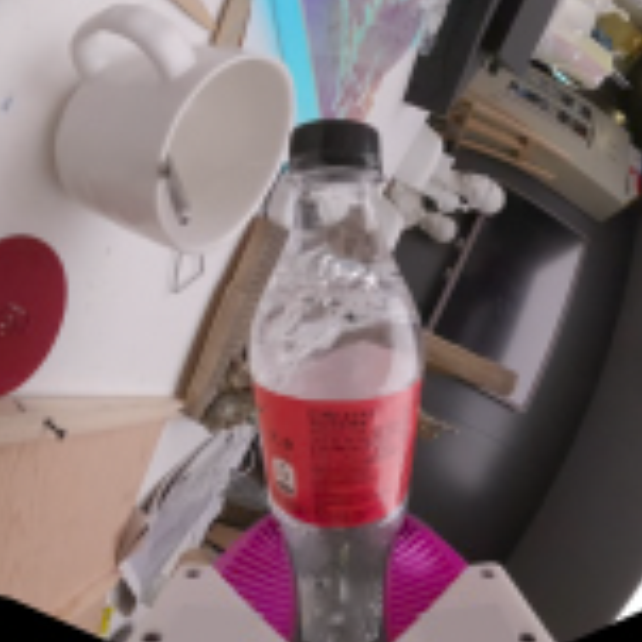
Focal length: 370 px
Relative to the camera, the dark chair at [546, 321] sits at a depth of two hundred twenty-eight centimetres.
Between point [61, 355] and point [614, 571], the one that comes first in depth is point [61, 355].
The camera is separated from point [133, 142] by ten centimetres.
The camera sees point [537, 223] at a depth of two hundred thirty-four centimetres.
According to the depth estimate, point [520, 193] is two hundred thirty-seven centimetres from the camera.
